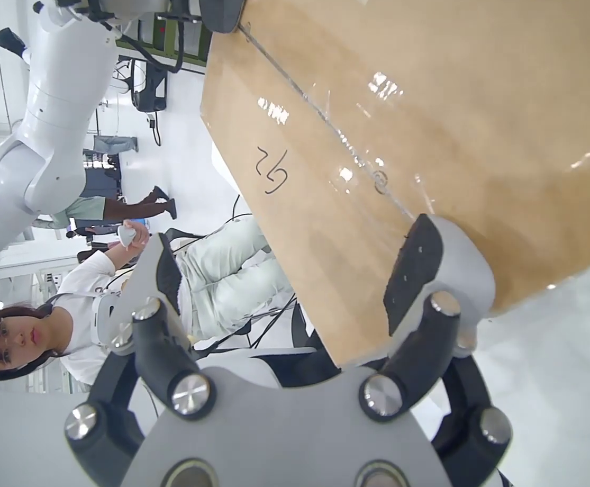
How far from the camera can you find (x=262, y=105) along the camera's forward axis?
19.3 centimetres

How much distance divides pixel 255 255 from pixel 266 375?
56.2 centimetres

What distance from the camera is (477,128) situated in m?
0.086

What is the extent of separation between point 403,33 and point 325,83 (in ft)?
0.169

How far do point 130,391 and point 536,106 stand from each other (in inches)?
6.11

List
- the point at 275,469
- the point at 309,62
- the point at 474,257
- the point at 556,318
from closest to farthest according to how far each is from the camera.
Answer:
the point at 275,469 < the point at 474,257 < the point at 309,62 < the point at 556,318

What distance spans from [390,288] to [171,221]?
3.560m

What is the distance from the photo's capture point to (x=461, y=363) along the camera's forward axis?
0.077 meters

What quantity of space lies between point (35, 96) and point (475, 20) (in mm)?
473

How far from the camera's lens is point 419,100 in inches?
3.89

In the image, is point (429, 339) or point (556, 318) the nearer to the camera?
point (429, 339)

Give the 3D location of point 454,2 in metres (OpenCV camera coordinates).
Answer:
(0.061, -0.091, 0.080)

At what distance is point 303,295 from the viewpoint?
0.199 m

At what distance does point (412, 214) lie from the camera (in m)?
0.114

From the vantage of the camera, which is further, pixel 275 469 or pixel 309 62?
pixel 309 62

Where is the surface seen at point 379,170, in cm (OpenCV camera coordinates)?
(4.2, -3.7, 12.5)

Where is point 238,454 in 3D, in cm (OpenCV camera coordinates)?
(-1.2, 4.3, 5.3)

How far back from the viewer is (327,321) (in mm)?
184

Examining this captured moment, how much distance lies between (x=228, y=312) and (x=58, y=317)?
0.541 meters

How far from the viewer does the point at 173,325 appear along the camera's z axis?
0.263 ft

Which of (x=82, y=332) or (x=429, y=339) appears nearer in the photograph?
(x=429, y=339)

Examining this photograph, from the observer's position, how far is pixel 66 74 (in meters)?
0.278

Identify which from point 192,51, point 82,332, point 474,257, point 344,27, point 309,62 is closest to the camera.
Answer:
point 474,257
